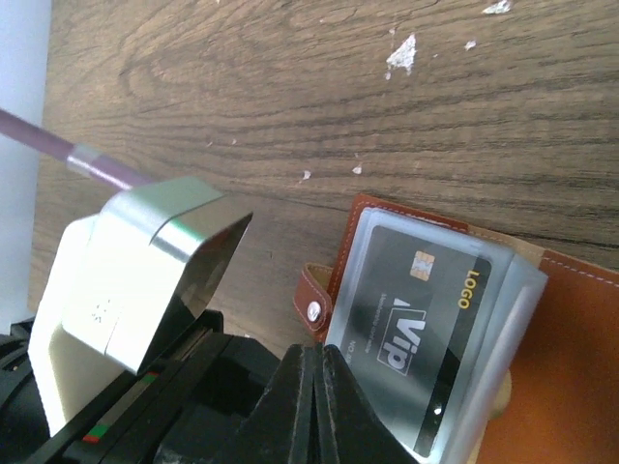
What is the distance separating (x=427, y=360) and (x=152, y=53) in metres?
0.323

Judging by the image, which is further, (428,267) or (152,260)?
(428,267)

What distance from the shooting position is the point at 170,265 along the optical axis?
8.1 cm

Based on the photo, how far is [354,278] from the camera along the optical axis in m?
0.183

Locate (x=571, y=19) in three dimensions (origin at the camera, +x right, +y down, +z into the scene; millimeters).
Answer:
(99, -80, 140)

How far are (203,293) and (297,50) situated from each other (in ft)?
0.554

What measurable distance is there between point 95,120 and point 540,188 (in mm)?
406

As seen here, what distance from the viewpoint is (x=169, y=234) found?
8.2 cm

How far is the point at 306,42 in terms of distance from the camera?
0.219 meters

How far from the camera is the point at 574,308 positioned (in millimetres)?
131

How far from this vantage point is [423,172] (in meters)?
0.173

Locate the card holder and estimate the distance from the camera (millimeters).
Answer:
[580,377], 129 millimeters

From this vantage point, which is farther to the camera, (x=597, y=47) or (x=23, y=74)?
(x=23, y=74)

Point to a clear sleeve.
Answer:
(517, 290)

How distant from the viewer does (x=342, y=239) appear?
0.641ft

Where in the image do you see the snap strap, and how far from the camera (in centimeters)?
(311, 307), 18.5 centimeters

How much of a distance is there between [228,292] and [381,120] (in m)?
0.147

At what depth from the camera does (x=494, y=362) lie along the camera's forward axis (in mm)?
141

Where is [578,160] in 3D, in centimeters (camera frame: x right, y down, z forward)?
(10.0, -2.6, 13.7)
